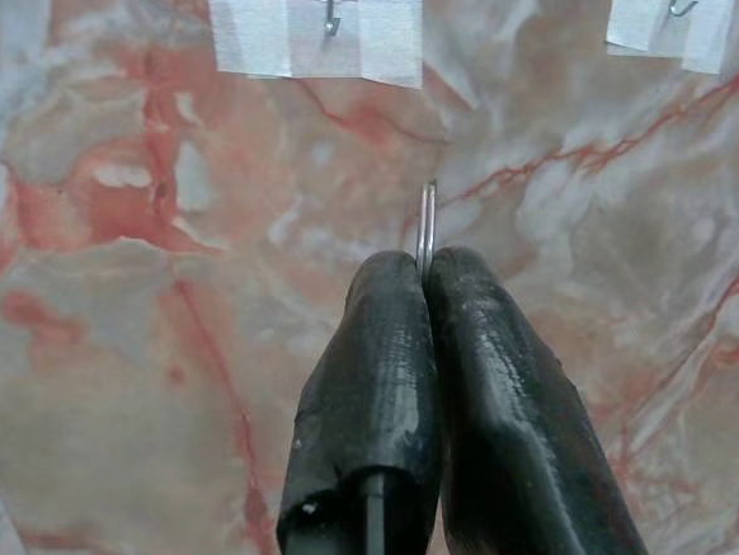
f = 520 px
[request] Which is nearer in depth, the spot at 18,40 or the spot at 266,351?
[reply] spot at 18,40
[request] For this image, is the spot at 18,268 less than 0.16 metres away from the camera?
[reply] Nope.
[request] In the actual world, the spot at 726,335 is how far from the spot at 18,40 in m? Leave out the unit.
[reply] 0.555
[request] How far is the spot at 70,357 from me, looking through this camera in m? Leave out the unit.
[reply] 0.279
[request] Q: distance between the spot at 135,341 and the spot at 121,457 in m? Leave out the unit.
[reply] 0.083
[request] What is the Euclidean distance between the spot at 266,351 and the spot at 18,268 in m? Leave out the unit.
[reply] 0.133
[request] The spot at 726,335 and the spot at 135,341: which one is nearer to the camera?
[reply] spot at 135,341
